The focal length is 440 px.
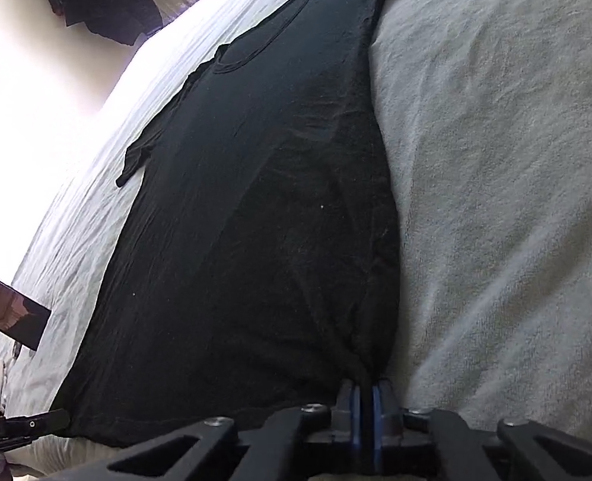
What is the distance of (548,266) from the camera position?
13.4 centimetres

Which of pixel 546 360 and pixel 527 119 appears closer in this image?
pixel 546 360

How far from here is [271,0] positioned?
2.230ft

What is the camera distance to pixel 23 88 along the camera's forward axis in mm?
1968

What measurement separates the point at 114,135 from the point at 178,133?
57.0 centimetres

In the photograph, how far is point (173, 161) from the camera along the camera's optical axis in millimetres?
496

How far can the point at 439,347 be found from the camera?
15.0 cm

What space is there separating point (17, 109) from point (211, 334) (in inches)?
91.73

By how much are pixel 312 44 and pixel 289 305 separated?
0.289 metres

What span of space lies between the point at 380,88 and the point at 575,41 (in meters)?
0.129

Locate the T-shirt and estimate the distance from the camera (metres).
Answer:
(267, 220), 0.275 metres

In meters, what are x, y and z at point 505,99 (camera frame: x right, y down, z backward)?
(0.100, -0.072, -0.192)

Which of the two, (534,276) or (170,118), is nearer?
(534,276)

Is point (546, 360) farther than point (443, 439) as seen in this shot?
Yes

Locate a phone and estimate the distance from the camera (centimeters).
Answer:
[6, 309], 62.2 centimeters

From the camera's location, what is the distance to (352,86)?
0.285m

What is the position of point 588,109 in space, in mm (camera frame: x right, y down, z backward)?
(122, -60, -153)

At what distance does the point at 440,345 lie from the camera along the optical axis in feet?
0.491

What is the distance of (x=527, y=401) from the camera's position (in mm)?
115
